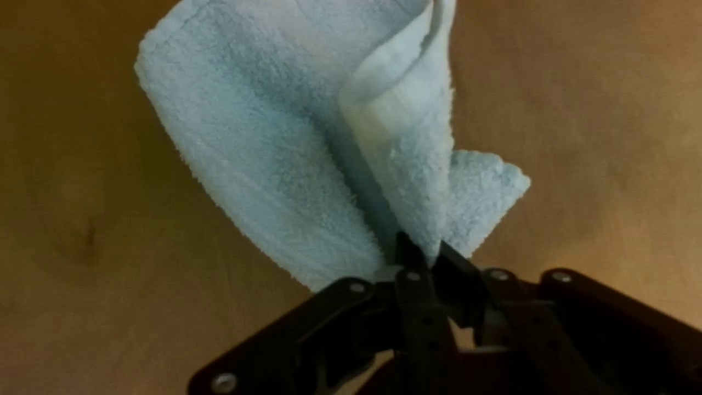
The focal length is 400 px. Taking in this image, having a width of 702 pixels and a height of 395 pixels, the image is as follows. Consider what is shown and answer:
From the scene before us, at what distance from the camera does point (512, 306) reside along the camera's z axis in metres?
0.100

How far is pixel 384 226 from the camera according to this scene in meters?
0.163

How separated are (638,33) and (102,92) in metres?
0.283

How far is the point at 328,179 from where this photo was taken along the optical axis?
166 millimetres

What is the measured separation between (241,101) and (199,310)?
12.0 cm

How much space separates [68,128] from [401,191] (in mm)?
212

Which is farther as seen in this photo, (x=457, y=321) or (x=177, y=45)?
(x=177, y=45)

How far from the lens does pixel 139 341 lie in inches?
8.88

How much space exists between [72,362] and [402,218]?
217 mm

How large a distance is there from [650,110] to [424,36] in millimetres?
114

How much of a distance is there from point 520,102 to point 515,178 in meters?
0.042

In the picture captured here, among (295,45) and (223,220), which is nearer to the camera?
(295,45)

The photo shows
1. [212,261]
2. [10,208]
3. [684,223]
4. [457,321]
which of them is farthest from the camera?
[10,208]

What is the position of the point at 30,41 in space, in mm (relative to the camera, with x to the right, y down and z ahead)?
(-198, -97, 247)

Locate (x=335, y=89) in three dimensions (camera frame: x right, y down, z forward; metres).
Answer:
(-0.007, -0.045, 0.164)

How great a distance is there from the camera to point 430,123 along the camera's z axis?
0.147 m

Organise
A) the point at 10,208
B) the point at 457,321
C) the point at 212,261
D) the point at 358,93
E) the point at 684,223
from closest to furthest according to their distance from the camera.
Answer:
the point at 457,321 < the point at 358,93 < the point at 684,223 < the point at 212,261 < the point at 10,208

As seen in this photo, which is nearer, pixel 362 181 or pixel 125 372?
pixel 362 181

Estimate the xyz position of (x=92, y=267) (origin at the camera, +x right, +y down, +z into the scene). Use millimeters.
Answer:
(-151, 40, 233)

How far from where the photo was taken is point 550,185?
189 millimetres

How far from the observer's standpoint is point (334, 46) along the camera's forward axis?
16.7cm

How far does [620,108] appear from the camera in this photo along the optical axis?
0.610 feet

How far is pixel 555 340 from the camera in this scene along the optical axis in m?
0.087
